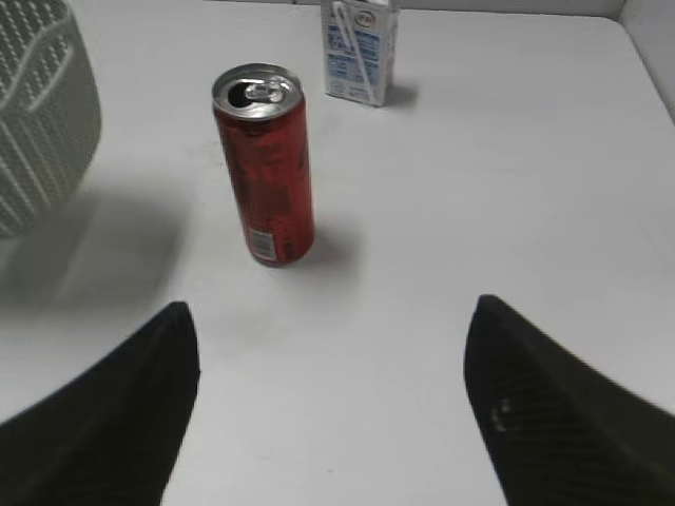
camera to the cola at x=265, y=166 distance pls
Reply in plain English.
I'd say 31.0 centimetres.
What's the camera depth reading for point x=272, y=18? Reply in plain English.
Maybe 61.3 centimetres.
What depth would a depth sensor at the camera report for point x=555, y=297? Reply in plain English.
Around 37.0 centimetres.
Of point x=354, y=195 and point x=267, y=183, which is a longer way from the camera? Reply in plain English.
That would be point x=354, y=195.
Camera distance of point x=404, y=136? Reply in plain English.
48.1 centimetres from the camera.
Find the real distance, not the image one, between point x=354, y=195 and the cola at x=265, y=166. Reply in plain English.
Roughly 13.7 centimetres in a straight line.
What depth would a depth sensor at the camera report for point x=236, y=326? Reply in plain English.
About 35.9 centimetres.
